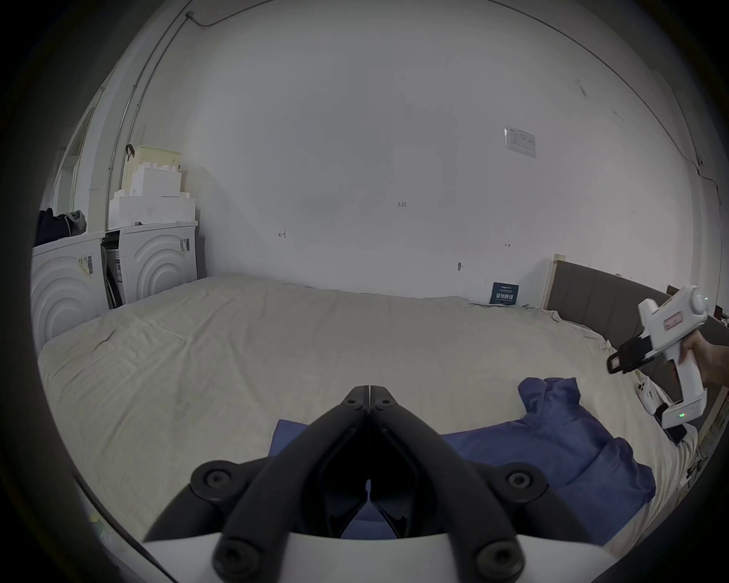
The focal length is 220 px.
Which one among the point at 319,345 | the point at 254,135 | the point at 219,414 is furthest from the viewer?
the point at 254,135

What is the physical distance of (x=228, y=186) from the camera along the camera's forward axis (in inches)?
43.71

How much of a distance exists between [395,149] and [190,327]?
3.821 feet

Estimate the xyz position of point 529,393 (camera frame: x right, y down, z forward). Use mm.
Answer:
(361, 224, 362)

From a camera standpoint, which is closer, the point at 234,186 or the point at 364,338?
the point at 364,338

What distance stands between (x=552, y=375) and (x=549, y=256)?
94.0 cm

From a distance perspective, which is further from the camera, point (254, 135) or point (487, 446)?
point (254, 135)

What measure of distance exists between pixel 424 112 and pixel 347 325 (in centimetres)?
114.0

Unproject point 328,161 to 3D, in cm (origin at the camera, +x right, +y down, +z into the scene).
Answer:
(-19.2, -68.5, 102.5)

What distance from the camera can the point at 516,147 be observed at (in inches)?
34.19

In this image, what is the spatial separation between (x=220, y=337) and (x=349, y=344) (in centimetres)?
36.3

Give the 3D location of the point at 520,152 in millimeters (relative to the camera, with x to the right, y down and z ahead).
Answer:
(876, -788, 872)

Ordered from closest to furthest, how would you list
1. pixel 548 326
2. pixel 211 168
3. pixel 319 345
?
pixel 319 345, pixel 548 326, pixel 211 168

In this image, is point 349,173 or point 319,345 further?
point 349,173

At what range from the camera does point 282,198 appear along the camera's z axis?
1.102 meters

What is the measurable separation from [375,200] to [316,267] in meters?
0.478

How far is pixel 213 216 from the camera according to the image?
1.171 m

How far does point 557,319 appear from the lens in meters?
0.749

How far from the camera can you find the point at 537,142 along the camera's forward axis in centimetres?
82.9

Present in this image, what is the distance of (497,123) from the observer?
84.4 centimetres

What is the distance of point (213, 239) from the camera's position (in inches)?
47.65

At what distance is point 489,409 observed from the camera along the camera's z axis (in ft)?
1.146

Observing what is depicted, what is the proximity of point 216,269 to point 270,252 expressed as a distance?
46.4 cm
